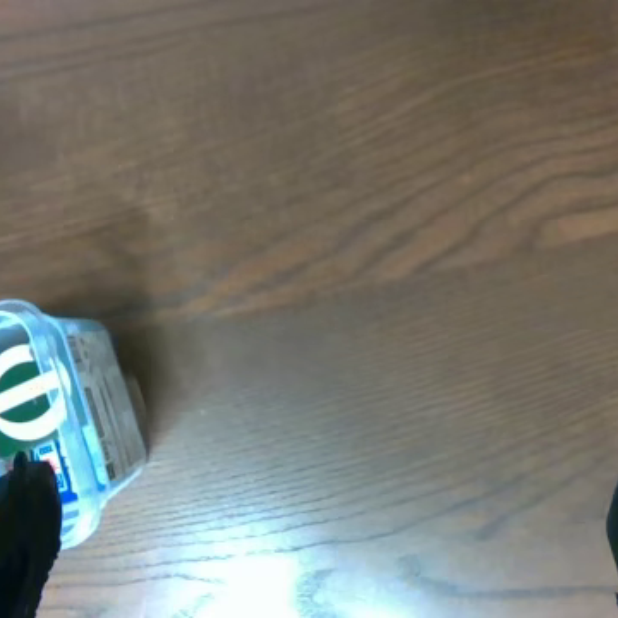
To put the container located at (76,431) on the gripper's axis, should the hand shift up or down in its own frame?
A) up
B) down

B

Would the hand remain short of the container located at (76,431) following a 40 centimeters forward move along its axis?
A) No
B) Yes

A

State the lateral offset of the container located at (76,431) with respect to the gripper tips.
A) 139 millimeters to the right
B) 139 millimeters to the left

B

